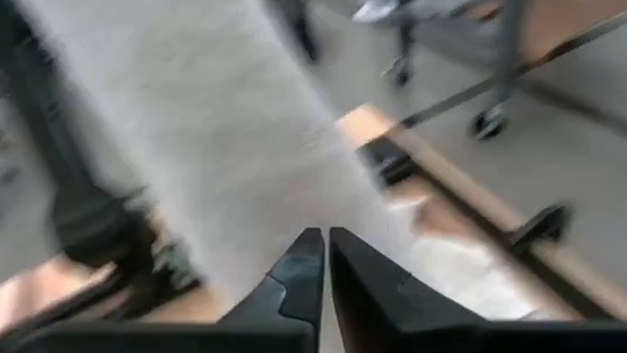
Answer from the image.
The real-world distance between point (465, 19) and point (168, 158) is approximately one hundred fifty-three centimetres.
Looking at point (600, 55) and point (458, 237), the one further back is point (600, 55).
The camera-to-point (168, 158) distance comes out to fourteen centimetres.
